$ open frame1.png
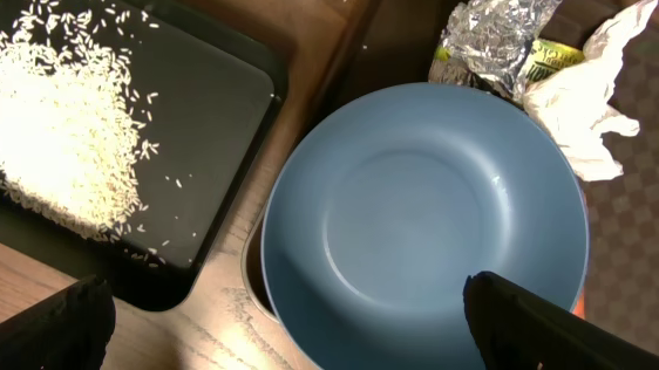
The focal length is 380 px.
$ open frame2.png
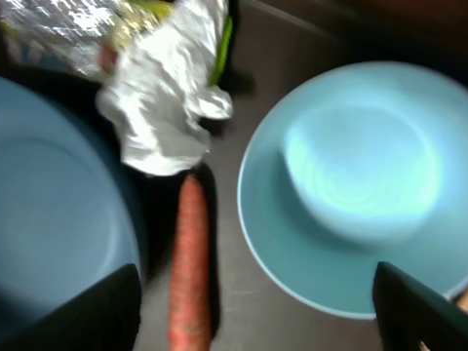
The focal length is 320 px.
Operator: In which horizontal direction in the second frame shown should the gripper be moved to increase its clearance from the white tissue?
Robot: right
